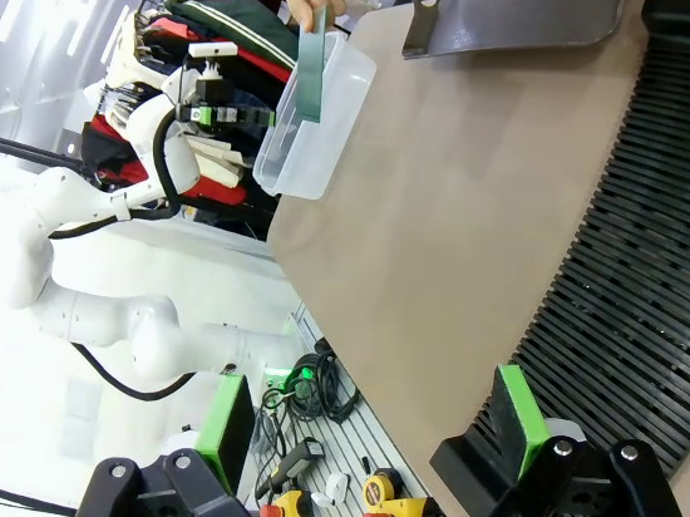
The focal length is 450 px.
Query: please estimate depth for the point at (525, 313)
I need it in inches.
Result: 15.8 inches
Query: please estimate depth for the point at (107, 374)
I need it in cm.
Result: 92.5 centimeters
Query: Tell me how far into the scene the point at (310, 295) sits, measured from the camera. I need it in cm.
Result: 79.9 centimeters
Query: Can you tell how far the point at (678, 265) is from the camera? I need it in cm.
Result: 26.3 centimeters
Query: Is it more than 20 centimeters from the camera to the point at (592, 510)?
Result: nope
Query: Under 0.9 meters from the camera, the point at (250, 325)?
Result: nope
